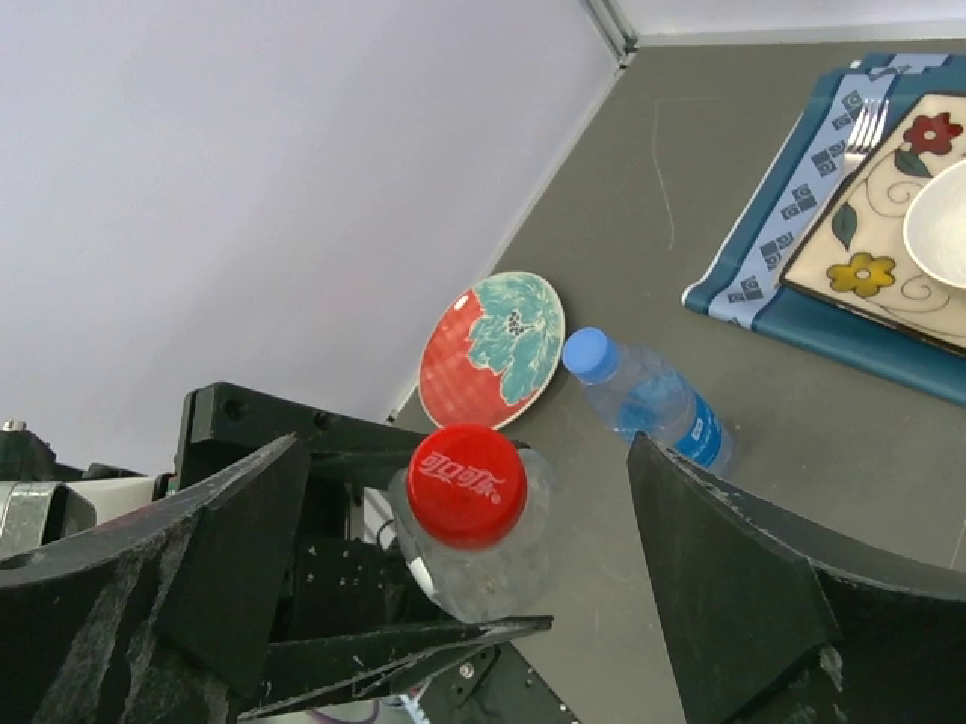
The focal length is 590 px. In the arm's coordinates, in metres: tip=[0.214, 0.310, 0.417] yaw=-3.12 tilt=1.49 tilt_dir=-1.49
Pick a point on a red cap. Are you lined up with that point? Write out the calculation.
Red cap: pixel (468, 475)
Going straight down, the gripper lands at: (468, 447)
Error right in the image ≈ 0.002 m
Error up in the image ≈ -0.009 m
Image right, in the arm's axes = (cos(yaw), sin(yaw)) = (cos(-3.12), sin(-3.12)) = (-1.000, -0.022)
Image up, in the arm's axes = (-sin(yaw), cos(yaw)) = (0.022, -1.000)
Move = error right × image right + error up × image up = 0.002 × (-1.000, -0.022) + (-0.009) × (0.022, -1.000) = (-0.002, 0.009) m
Goal = tip + move = (0.214, 0.310) + (-0.002, 0.009) = (0.212, 0.319) m
Distance to move = √((-0.002)² + 0.009²) = 0.009 m
Lined up (within 0.02 m)? 0.009 < 0.02, so yes
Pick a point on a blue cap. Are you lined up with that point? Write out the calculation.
Blue cap: pixel (592, 358)
Going straight down, the gripper lands at: (468, 447)
Error right in the image ≈ -0.042 m (measured in the arm's xy plane; from this camera angle, the point appears right of the landing spot)
Error up in the image ≈ 0.145 m
Image right, in the arm's axes = (cos(yaw), sin(yaw)) = (cos(-3.12), sin(-3.12)) = (-1.000, -0.022)
Image up, in the arm's axes = (-sin(yaw), cos(yaw)) = (0.022, -1.000)
Move = error right × image right + error up × image up = -0.042 × (-1.000, -0.022) + 0.145 × (0.022, -1.000) = (0.045, -0.144) m
Goal = tip + move = (0.214, 0.310) + (0.045, -0.144) = (0.259, 0.166) m
Distance to move = √(0.045² + (-0.144)²) = 0.151 m
Lined up (within 0.02 m)? 0.151 ≥ 0.02, so no
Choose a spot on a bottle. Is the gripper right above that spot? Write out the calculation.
Bottle: pixel (636, 391)
Going straight down, the gripper lands at: (468, 447)
Error right in the image ≈ -0.034 m (measured in the arm's xy plane; from this camera angle, the point appears right of the landing spot)
Error up in the image ≈ 0.142 m
Image right, in the arm's axes = (cos(yaw), sin(yaw)) = (cos(-3.12), sin(-3.12)) = (-1.000, -0.022)
Image up, in the arm's axes = (-sin(yaw), cos(yaw)) = (0.022, -1.000)
Move = error right × image right + error up × image up = -0.034 × (-1.000, -0.022) + 0.142 × (0.022, -1.000) = (0.037, -0.141) m
Goal = tip + move = (0.214, 0.310) + (0.037, -0.141) = (0.251, 0.169) m
Distance to move = √(0.037² + (-0.141)²) = 0.146 m
Lined up (within 0.02 m)? 0.146 ≥ 0.02, so no
